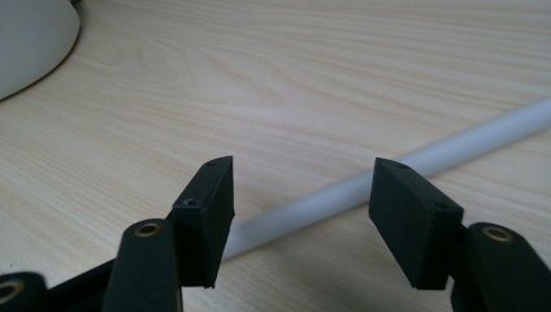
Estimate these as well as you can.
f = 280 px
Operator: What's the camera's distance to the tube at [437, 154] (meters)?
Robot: 0.122 m
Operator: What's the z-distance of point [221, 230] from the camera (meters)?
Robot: 0.079 m
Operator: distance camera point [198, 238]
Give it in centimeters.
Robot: 6.6 cm
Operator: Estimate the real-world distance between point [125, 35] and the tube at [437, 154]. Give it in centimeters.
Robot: 21.9 cm
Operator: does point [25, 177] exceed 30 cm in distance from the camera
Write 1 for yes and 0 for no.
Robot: 0
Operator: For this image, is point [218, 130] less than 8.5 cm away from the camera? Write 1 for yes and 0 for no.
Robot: 0
